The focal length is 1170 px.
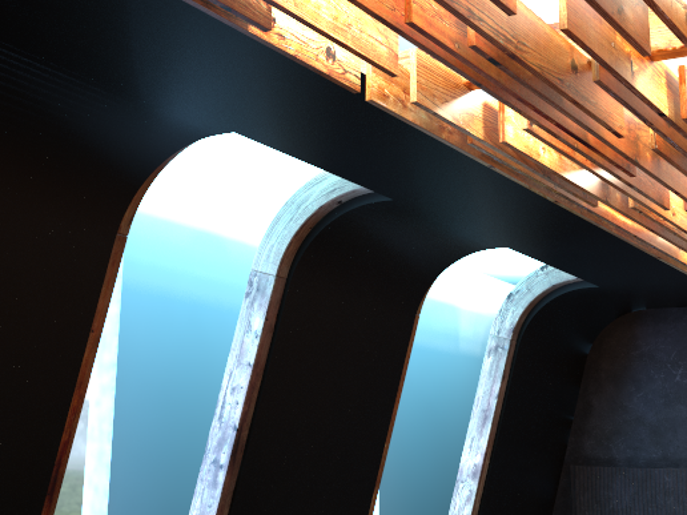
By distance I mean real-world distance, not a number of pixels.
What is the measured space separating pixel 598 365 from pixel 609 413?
0.41 m

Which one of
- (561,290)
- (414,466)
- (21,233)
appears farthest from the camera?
(414,466)

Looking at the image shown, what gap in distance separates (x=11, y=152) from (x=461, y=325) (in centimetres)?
729

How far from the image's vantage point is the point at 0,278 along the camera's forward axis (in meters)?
4.77

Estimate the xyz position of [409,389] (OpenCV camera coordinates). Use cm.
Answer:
(55, 112, 1036)

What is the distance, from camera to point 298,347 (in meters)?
6.77

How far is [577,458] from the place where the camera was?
34.8 feet

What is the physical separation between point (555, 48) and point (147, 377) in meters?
4.08

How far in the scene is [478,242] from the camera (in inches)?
294

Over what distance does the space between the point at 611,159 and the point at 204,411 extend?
3780mm

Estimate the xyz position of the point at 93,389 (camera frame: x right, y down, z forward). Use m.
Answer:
(-1.52, 0.80, 7.12)

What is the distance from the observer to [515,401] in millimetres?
9531

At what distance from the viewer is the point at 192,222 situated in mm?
7810

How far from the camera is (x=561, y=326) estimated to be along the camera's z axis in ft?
32.5

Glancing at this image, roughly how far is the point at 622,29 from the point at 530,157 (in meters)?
1.48

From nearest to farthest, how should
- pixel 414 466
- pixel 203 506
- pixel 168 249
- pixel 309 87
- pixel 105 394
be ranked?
pixel 309 87, pixel 203 506, pixel 105 394, pixel 168 249, pixel 414 466

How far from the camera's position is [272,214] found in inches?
341

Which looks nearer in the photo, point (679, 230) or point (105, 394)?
point (679, 230)

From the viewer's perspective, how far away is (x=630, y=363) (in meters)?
10.5

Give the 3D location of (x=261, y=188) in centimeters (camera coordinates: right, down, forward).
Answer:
(-59, -50, 841)

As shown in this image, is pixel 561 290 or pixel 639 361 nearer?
pixel 561 290

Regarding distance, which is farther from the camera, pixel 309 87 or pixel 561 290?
pixel 561 290

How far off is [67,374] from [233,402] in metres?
1.45
